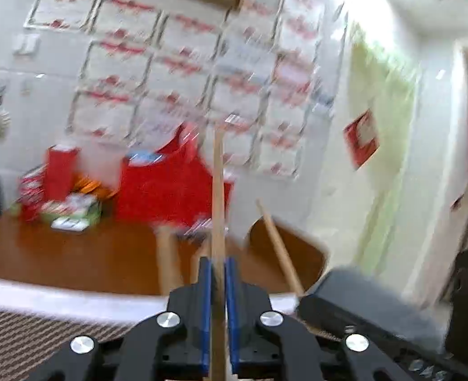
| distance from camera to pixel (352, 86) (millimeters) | 1484 |
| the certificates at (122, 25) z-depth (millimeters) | 886 |
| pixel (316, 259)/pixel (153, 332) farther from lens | pixel (316, 259) |
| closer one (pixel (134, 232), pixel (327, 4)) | pixel (134, 232) |
